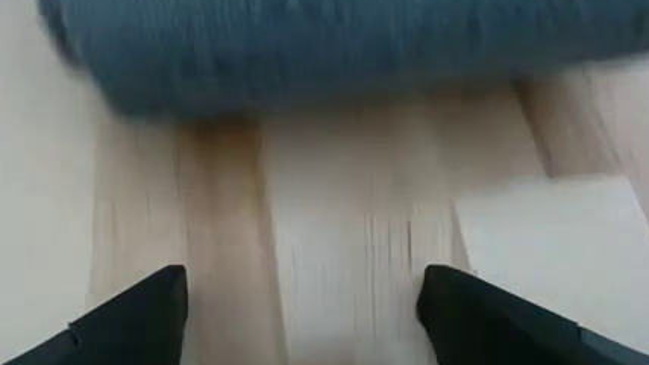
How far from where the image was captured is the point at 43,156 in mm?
122

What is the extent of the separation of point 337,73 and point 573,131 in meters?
0.070

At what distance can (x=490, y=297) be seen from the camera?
88 mm

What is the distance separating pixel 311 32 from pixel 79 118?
7.4 cm

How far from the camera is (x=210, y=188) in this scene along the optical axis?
120mm

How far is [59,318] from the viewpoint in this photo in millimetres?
104

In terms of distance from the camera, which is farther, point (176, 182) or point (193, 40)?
point (176, 182)

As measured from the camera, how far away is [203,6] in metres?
0.086

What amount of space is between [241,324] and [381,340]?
31mm

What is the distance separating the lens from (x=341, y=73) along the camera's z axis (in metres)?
0.098

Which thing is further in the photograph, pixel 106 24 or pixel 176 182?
pixel 176 182

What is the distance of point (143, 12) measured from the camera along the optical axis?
85 mm

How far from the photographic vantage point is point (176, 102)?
0.327 feet

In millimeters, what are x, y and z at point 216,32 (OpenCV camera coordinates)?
(-20, -27, 88)

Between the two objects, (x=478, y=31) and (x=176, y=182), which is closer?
(x=478, y=31)

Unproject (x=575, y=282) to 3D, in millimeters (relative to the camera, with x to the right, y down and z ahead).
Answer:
(55, 23, 115)

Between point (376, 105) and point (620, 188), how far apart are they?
0.062 metres

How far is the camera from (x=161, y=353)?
8.1 cm

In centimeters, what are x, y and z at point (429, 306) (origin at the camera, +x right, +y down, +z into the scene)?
(2.2, 2.6, 10.6)

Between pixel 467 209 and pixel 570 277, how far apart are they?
1.04 inches

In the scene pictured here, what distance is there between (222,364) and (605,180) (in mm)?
102
